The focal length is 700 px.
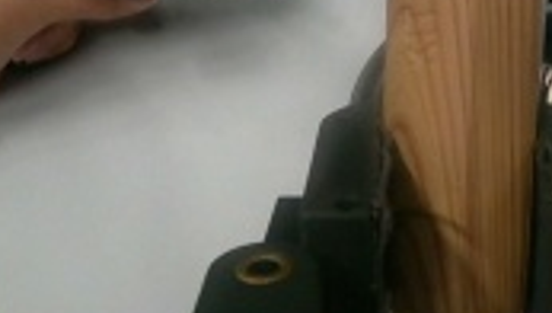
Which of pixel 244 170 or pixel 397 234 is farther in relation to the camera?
pixel 244 170

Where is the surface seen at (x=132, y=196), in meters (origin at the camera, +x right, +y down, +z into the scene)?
(-0.061, 0.017, 0.319)

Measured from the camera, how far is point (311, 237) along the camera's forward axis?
0.252ft

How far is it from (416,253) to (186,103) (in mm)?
257

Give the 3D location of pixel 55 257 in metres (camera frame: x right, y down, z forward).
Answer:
(-0.091, 0.042, 0.312)

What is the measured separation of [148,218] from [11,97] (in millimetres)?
114

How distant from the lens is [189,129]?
1.088 ft

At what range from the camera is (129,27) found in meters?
0.380

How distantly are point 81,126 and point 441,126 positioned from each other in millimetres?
282

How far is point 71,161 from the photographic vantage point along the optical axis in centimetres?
33.9

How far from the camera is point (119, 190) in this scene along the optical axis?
323 millimetres

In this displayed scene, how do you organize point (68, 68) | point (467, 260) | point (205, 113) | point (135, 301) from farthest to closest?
point (68, 68) → point (205, 113) → point (135, 301) → point (467, 260)

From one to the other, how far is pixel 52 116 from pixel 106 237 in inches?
3.16

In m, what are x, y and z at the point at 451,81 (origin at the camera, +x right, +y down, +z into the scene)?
(0.024, -0.010, 0.091)

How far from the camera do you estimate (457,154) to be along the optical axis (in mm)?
90

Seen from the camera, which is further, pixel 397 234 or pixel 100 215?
pixel 100 215

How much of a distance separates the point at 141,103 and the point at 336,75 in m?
0.095

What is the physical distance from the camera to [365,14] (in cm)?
34.5

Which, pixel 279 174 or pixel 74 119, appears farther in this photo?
pixel 74 119

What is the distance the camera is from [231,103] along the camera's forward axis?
33.4cm

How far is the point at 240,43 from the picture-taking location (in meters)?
0.354

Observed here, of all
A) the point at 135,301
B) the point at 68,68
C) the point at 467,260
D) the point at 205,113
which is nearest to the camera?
the point at 467,260
